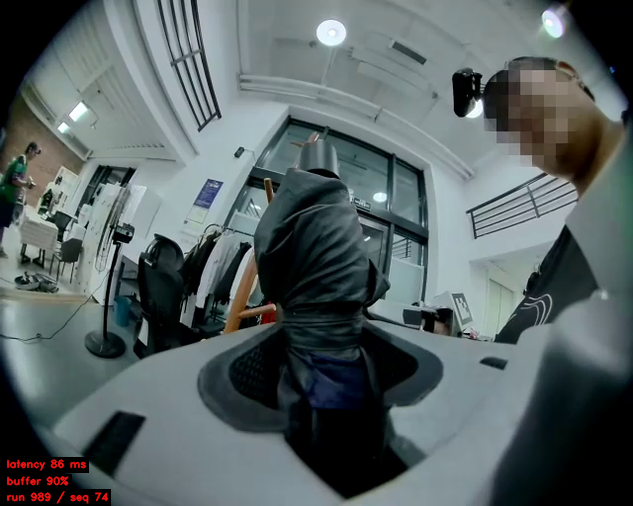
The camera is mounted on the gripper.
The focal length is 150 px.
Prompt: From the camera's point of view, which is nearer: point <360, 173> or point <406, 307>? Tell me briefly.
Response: Looks like point <406, 307>.

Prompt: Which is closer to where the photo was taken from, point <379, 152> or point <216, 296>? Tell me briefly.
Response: Closer: point <216, 296>

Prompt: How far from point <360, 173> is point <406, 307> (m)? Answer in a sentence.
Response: They're about 3.12 metres apart.

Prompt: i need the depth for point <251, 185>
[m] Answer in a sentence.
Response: The depth is 2.24 metres.

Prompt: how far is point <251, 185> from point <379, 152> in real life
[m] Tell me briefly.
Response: Roughly 2.85 metres.

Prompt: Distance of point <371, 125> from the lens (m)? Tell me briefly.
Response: Estimated at 2.56 metres.

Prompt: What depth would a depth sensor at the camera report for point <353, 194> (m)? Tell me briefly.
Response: 2.57 metres from the camera.

